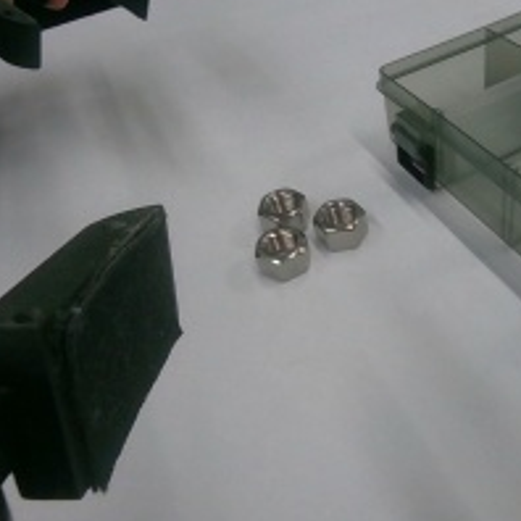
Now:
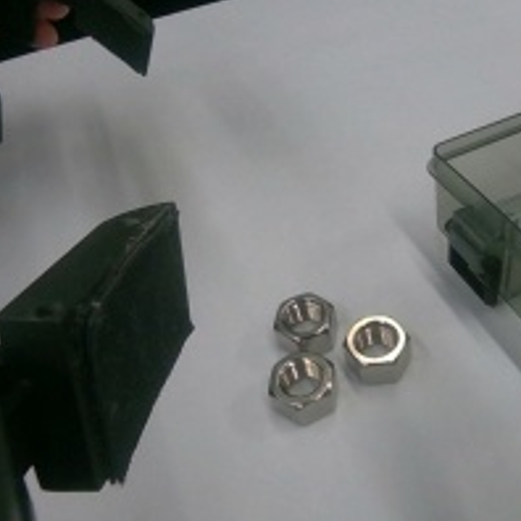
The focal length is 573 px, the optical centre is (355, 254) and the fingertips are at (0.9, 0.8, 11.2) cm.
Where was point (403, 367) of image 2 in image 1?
[361, 236]
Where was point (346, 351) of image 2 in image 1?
[315, 227]
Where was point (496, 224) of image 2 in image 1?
[428, 119]
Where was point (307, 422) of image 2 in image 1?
[286, 279]
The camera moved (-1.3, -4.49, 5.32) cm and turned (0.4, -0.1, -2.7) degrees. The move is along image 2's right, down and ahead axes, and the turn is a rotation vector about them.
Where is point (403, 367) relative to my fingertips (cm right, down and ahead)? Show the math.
In image 1: (361, 236)
Lens distortion: small
With the camera's turn undone = (361, 236) rotated by (-0.4, 0.1, 2.7) degrees = (363, 240)
Disparity in y = 240 - 367 = -127 px
Pixels from centre = 240 - 254 = -14 px
Depth = (focal length * move down - pixels from centre * move ahead) / disparity = (573 * (-4.49) - (-14) * 5.32) / (-127) = (-2572.77 - (-74.48)) / (-127) = -2498.29 / (-127) = 19.7 cm
Right of the camera = (x - centre x) * depth / focal length = (403 - 355) * 19.7 / 573 = 1.7 cm
Down from the camera = (y - centre y) * depth / focal length = (367 - 254) * 19.7 / 573 = 3.9 cm
From the fingertips = (right, down, depth) - fingertips = (1.7, 3.9, 19.7) - (0.9, 0.8, 11.2) = (0.8, 3.1, 8.5) cm
Would the fingertips close on that exact spot? no
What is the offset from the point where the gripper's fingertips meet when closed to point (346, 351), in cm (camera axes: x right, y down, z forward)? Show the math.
In image 1: (315, 227)
Lens distortion: small
With the camera's turn undone = (315, 227) rotated by (-0.4, 0.1, 2.7) degrees = (317, 229)
Disparity in y = 229 - 351 = -122 px
Pixels from centre = 229 - 254 = -25 px
Depth = (focal length * move down - pixels from centre * move ahead) / disparity = (573 * (-4.49) - (-25) * 5.32) / (-122) = (-2572.77 - (-133)) / (-122) = -2439.77 / (-122) = 20.0 cm
Right of the camera = (x - centre x) * depth / focal length = (346 - 355) * 20.0 / 573 = -0.3 cm
Down from the camera = (y - centre y) * depth / focal length = (351 - 254) * 20.0 / 573 = 3.4 cm
From the fingertips = (right, down, depth) - fingertips = (-0.3, 3.4, 20.0) - (0.9, 0.8, 11.2) = (-1.2, 2.6, 8.8) cm
Would the fingertips close on that exact spot? no
